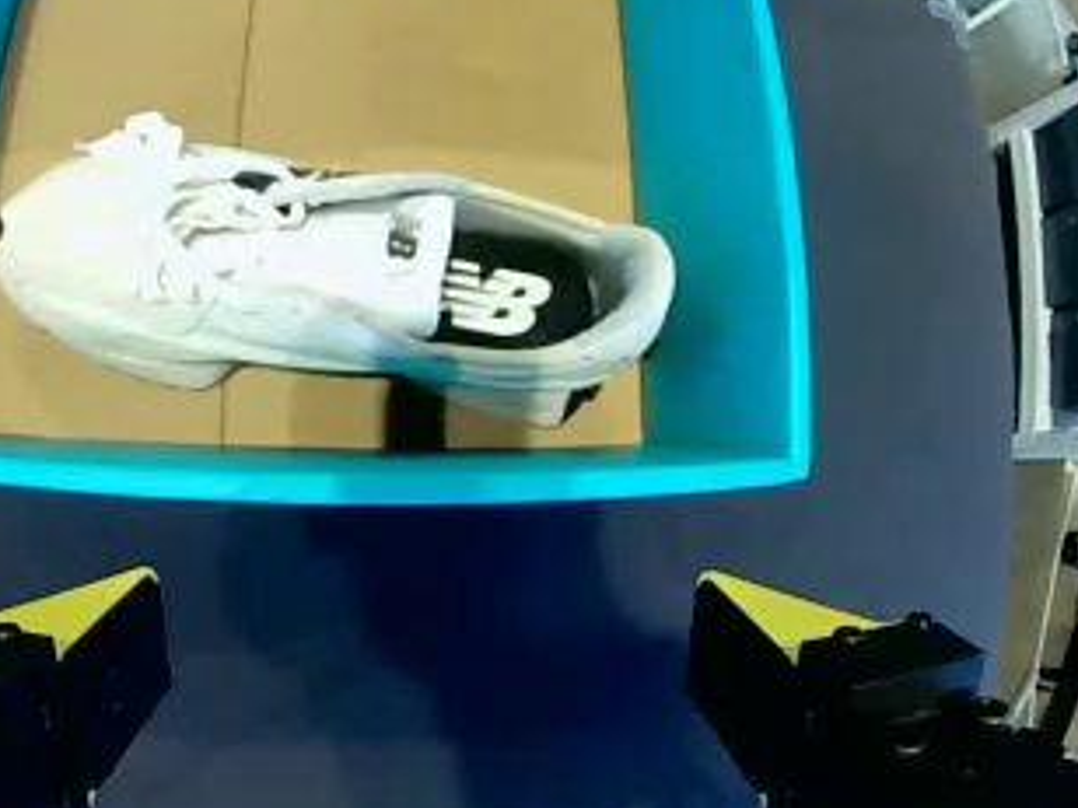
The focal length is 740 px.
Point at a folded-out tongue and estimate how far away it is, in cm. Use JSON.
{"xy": [376, 253], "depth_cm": 25.8}
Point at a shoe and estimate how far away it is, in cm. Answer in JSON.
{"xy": [176, 260], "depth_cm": 26.5}
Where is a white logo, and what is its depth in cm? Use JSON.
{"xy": [502, 299], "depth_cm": 32.2}
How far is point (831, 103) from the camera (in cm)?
42.1
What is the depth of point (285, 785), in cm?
32.1
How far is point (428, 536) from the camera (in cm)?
35.0
